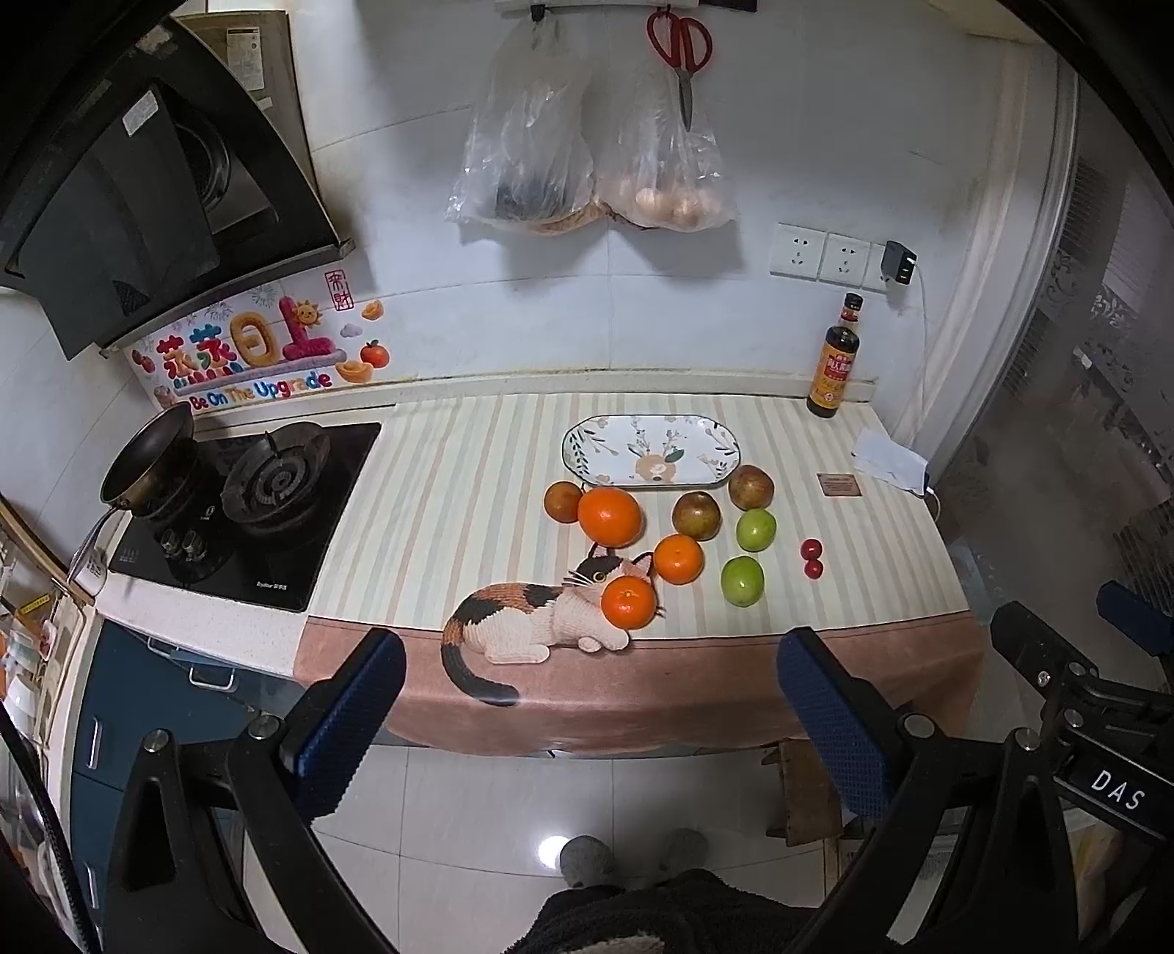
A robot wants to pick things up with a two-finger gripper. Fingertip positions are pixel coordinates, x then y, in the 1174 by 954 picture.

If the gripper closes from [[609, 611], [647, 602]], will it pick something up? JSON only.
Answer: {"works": false, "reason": "too_narrow"}

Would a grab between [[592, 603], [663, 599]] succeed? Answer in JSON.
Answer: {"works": true}

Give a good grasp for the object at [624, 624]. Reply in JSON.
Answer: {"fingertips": [[593, 604], [663, 610]]}

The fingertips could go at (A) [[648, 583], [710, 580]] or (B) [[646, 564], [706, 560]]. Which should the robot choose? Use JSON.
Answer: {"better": "B", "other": "slips"}

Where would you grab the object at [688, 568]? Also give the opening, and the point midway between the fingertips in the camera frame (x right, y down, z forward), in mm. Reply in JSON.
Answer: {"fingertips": [[645, 556], [708, 571]], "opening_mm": 82, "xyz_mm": [110, 83, 555]}

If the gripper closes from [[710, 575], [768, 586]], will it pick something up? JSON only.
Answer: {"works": true}

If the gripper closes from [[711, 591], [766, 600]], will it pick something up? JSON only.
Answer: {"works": true}

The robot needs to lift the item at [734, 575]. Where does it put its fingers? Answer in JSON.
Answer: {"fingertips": [[712, 573], [767, 599]]}

